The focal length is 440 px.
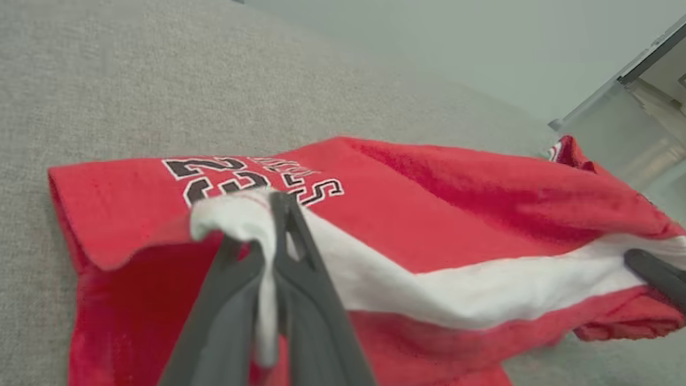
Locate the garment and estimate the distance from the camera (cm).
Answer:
[440, 233], 19.6 cm

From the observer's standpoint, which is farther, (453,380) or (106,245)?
(453,380)

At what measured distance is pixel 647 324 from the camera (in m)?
0.253

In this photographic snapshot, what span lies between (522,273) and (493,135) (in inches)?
11.56

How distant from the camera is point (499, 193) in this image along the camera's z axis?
238 mm

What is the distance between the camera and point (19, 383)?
10.9 centimetres

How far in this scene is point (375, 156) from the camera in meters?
0.215

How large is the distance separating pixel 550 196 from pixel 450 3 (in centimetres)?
69.0

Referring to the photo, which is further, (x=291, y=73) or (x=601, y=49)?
(x=601, y=49)

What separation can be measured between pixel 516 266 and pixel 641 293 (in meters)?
0.112

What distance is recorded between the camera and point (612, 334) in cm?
25.2

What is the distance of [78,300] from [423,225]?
137 mm

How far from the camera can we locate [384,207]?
0.186 m

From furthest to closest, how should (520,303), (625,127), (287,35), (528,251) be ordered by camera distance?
(625,127) → (287,35) → (528,251) → (520,303)

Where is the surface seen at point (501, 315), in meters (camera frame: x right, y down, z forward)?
(0.056, 0.044, 0.167)

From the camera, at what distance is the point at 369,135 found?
1.002 feet

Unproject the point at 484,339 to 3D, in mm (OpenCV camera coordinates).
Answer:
(52, 55, 175)

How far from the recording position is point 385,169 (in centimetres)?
21.2
